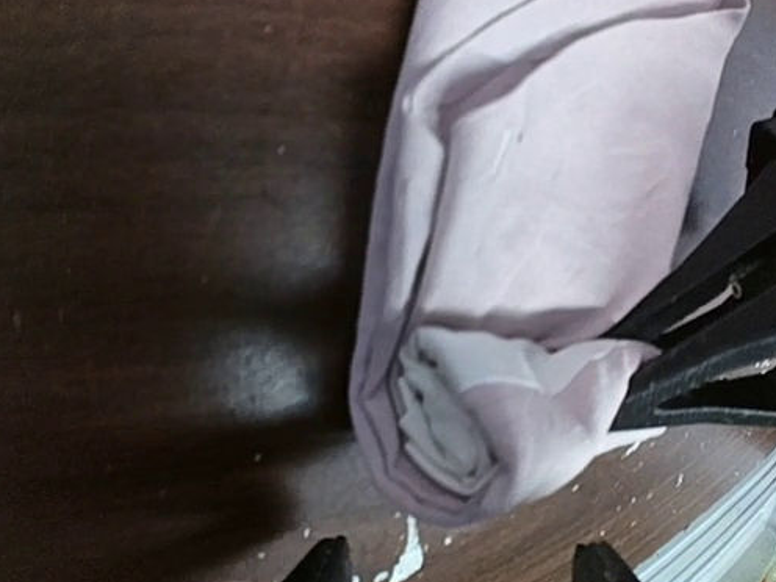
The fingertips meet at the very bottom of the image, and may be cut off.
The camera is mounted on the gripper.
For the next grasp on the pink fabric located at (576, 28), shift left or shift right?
right
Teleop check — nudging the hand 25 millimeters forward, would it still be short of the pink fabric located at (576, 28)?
yes
